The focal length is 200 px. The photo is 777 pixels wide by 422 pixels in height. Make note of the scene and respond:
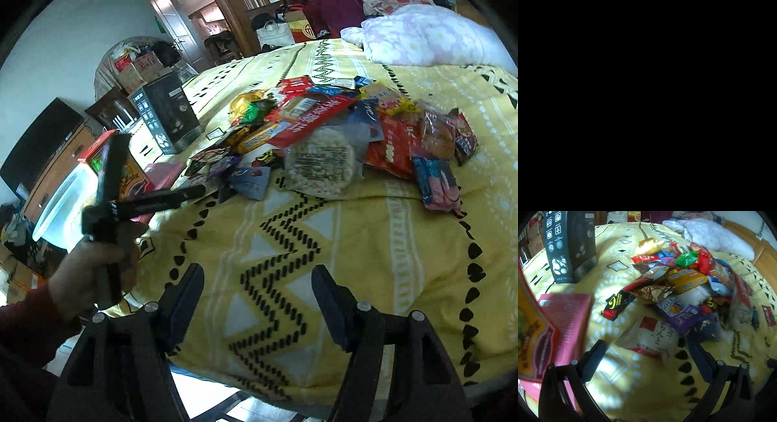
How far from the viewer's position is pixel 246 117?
0.959 ft

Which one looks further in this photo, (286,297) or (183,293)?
(286,297)

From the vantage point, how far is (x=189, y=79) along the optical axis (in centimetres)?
170.3

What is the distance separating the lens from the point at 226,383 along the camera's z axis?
138mm

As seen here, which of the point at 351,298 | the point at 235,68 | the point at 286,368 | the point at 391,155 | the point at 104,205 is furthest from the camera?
the point at 235,68

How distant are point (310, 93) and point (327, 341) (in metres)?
0.292

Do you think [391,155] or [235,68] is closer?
[391,155]

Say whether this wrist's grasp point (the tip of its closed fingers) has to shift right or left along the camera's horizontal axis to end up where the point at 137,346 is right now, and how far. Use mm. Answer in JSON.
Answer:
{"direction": "left", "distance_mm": 44}

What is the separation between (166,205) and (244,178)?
10.8cm

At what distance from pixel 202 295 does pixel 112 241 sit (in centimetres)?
11.0

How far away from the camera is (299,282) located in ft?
0.529

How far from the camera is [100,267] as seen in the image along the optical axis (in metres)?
0.149

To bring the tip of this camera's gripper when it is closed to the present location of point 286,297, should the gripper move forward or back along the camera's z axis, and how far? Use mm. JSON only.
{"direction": "forward", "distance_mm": 28}

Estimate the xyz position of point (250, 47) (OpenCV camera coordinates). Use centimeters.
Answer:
(-7.9, -175.5, 151.7)

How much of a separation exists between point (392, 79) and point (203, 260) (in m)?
0.573

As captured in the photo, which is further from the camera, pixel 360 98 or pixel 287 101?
pixel 287 101

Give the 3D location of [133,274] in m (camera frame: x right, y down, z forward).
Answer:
(-0.146, 0.067, 0.193)

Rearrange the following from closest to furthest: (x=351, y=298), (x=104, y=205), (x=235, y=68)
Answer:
(x=351, y=298), (x=104, y=205), (x=235, y=68)

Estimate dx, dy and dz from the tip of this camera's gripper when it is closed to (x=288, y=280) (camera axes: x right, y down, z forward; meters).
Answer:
(0.025, 0.020, 0.037)

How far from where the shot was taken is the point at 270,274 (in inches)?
6.92

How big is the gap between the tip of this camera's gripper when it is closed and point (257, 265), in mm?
59

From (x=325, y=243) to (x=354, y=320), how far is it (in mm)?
114

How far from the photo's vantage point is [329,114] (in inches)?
7.57

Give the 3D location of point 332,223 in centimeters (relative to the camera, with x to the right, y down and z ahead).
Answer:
(7.5, 0.7, 19.0)

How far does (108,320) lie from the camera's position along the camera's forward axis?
0.202ft

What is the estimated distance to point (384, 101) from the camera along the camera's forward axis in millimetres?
212

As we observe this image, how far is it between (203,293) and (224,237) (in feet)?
0.223
